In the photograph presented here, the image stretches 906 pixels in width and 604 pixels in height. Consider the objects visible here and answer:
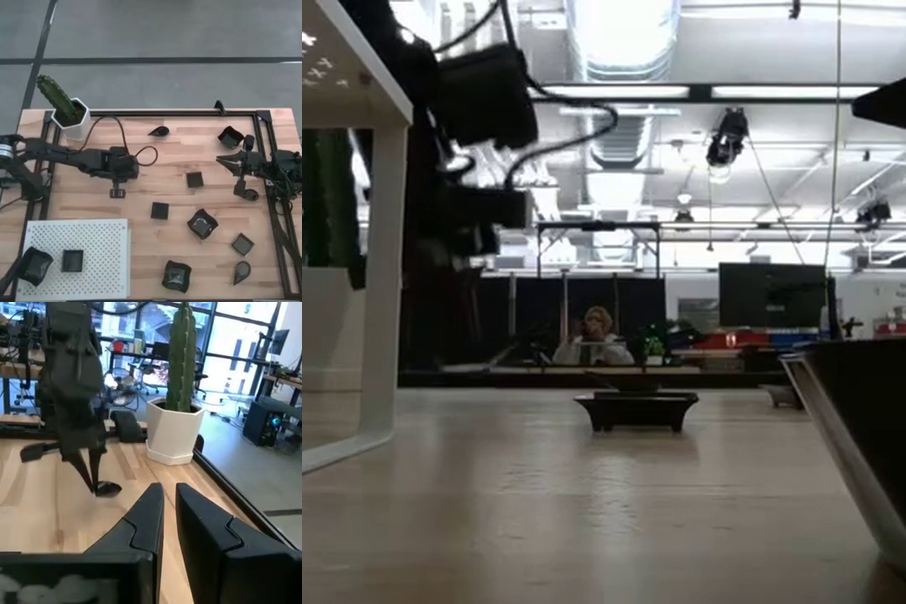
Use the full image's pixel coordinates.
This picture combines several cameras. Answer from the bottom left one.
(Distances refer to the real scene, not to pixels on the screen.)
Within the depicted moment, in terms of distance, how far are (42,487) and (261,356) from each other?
439.3cm

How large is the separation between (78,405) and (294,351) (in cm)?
453.1

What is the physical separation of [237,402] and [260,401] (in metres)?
1.429

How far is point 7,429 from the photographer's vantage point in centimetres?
66.8

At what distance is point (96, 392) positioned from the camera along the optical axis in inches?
13.28

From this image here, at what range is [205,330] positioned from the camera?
4632mm

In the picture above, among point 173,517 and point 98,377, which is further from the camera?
point 173,517

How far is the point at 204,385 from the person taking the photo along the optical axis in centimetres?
499.4

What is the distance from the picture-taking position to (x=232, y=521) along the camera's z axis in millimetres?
73

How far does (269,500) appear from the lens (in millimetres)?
2348

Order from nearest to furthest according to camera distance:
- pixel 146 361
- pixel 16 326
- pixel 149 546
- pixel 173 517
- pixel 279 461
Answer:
pixel 149 546 → pixel 173 517 → pixel 16 326 → pixel 279 461 → pixel 146 361

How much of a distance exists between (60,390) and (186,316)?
0.397 m

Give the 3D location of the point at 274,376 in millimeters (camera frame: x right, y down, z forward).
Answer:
(1656, -1029, 3656)

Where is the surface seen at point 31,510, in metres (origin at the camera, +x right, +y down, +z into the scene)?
(-0.194, 0.093, 0.441)

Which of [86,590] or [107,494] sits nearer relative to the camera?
[86,590]

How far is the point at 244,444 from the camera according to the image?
11.707 feet

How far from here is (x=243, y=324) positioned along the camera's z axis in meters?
4.640
